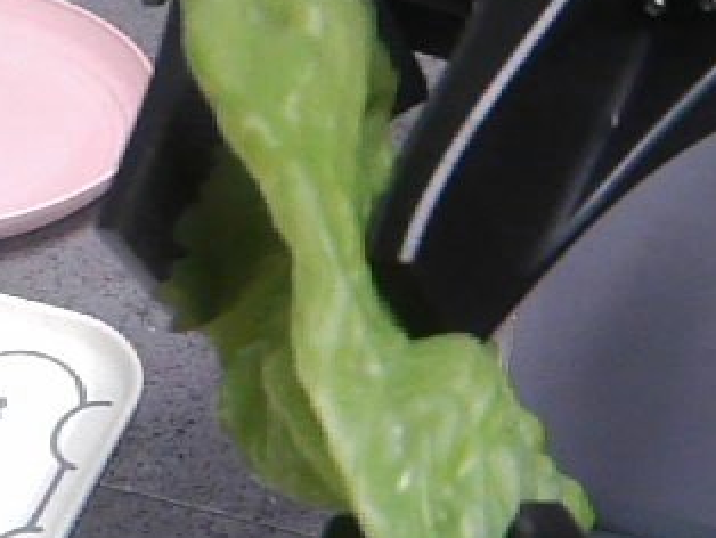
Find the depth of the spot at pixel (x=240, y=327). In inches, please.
5.5 in
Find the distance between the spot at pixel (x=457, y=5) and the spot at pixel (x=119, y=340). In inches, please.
9.9 in
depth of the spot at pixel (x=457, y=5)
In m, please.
0.191 m
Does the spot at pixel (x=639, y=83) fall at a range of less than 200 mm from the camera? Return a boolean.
true
